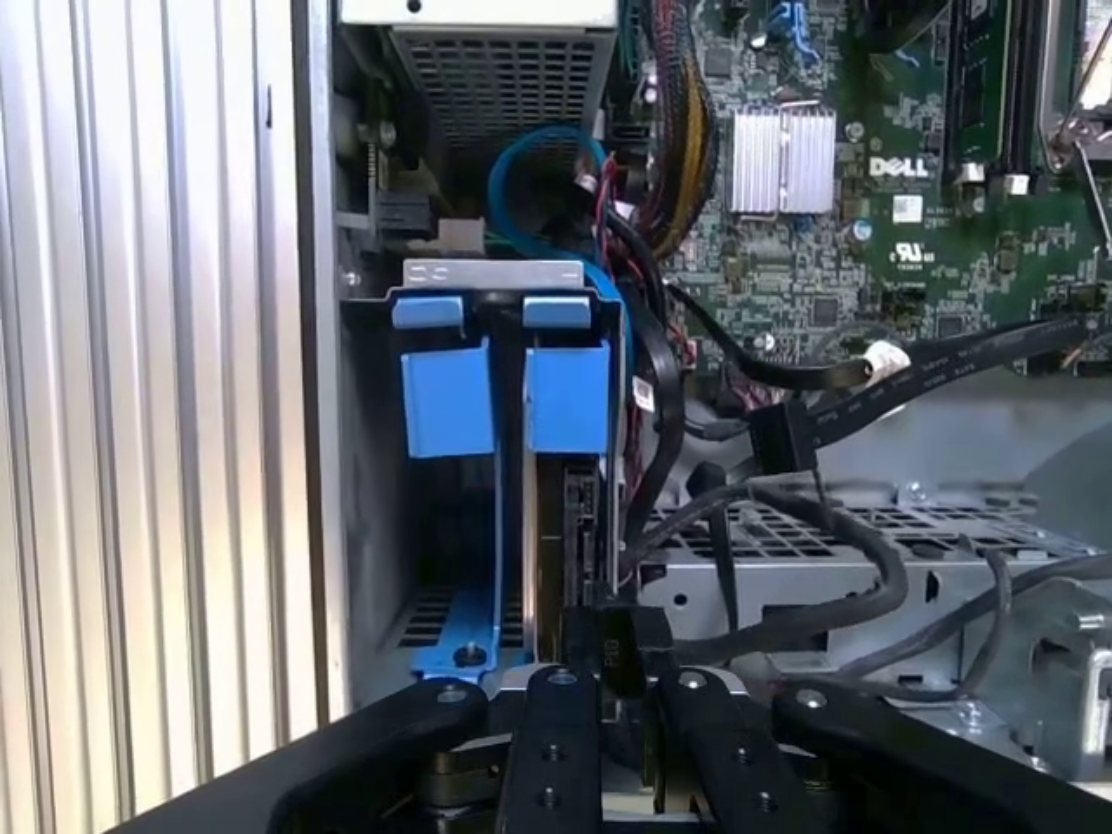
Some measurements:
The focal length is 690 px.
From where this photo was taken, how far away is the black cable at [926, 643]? The estimated depth of the black cable at [926, 643] from the camera is 22.6 centimeters.
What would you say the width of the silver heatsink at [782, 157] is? Side to side, the width of the silver heatsink at [782, 157] is about 4.4 centimeters.
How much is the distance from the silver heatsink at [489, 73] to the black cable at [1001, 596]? The Euclidean distance from the silver heatsink at [489, 73] to the black cable at [1001, 596] measures 21.1 centimeters.
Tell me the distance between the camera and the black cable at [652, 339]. The black cable at [652, 339] sits 21.0 centimeters from the camera.
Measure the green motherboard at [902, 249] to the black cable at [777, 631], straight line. As the crow flies, the green motherboard at [902, 249] to the black cable at [777, 631] is 18.2 centimeters.
